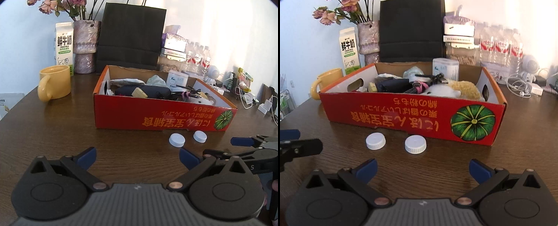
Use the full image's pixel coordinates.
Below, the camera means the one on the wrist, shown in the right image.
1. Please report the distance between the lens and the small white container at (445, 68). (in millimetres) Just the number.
314
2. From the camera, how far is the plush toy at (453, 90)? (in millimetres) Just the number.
210
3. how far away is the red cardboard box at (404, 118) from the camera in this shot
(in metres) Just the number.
0.205
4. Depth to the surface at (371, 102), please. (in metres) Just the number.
0.205
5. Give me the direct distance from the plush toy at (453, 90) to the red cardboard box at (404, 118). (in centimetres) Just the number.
8.5
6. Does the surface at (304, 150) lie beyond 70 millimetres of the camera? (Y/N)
Y
